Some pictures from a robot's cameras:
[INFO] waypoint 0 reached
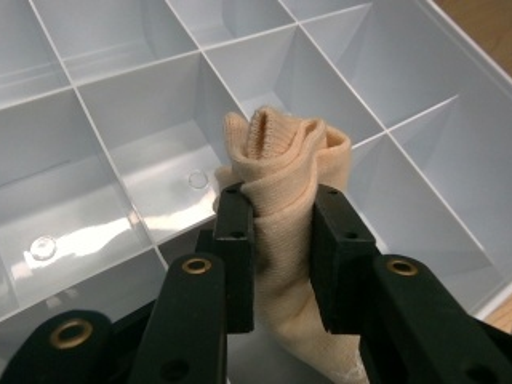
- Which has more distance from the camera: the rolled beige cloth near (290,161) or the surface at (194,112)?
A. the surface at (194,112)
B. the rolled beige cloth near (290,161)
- A. the surface at (194,112)
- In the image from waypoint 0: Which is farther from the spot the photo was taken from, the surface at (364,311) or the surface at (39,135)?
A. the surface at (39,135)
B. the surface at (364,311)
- A. the surface at (39,135)
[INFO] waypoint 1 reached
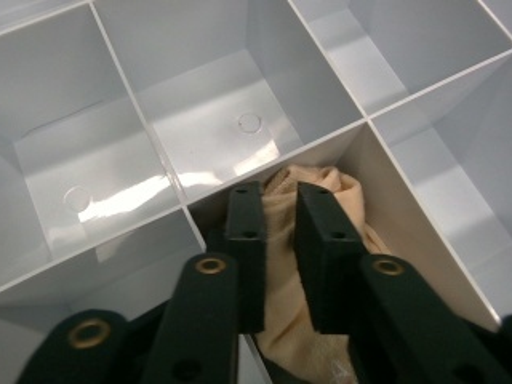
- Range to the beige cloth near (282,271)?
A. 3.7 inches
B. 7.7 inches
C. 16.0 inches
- A. 3.7 inches
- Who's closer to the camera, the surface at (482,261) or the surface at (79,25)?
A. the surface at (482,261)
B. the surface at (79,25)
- B. the surface at (79,25)
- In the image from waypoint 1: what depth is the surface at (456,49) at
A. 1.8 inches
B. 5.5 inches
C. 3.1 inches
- B. 5.5 inches
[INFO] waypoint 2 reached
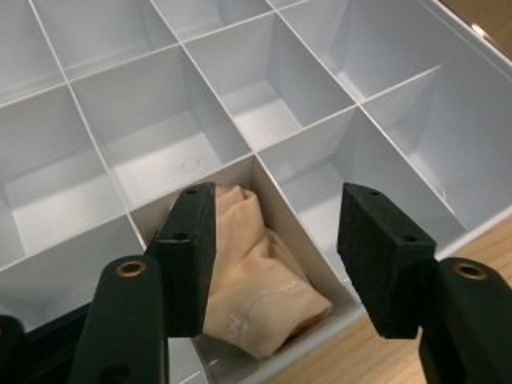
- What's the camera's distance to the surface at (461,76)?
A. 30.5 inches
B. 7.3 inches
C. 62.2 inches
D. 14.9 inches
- B. 7.3 inches
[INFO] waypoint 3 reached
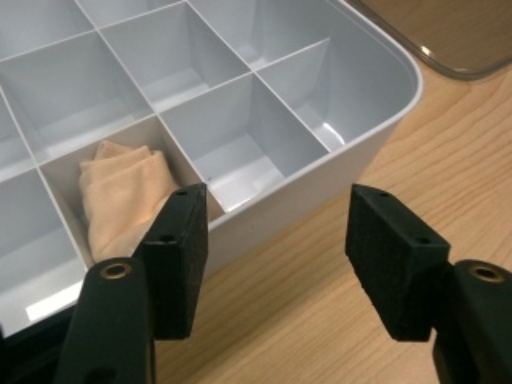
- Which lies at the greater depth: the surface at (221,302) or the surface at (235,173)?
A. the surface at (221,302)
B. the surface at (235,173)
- B. the surface at (235,173)
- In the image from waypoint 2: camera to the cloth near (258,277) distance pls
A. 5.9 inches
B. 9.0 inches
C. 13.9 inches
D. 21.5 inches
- A. 5.9 inches
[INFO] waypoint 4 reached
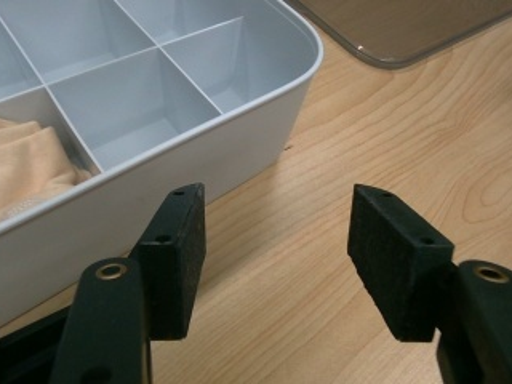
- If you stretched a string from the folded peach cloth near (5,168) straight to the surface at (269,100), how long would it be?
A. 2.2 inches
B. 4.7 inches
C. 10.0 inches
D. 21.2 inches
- B. 4.7 inches
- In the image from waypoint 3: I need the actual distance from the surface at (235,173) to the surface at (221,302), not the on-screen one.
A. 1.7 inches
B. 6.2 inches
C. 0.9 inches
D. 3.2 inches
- D. 3.2 inches
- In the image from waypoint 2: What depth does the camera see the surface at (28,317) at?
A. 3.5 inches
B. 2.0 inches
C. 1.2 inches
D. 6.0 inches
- D. 6.0 inches
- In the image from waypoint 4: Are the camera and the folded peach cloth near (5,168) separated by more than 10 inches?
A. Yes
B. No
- B. No
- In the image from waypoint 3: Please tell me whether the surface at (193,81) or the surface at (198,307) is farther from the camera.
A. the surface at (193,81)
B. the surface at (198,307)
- A. the surface at (193,81)
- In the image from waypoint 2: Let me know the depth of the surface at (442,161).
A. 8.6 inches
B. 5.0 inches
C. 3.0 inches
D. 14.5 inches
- A. 8.6 inches
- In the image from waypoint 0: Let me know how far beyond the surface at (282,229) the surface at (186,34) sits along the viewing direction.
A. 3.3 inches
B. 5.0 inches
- A. 3.3 inches
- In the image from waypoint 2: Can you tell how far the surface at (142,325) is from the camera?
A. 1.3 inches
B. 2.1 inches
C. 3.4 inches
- B. 2.1 inches
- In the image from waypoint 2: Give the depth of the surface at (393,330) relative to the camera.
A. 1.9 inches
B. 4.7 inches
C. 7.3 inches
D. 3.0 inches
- D. 3.0 inches
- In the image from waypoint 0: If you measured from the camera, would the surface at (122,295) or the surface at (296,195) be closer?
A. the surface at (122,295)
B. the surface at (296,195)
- B. the surface at (296,195)
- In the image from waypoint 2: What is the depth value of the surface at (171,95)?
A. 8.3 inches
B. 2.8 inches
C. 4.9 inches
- A. 8.3 inches
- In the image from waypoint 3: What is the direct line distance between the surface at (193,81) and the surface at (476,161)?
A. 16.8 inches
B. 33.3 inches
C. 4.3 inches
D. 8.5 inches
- D. 8.5 inches
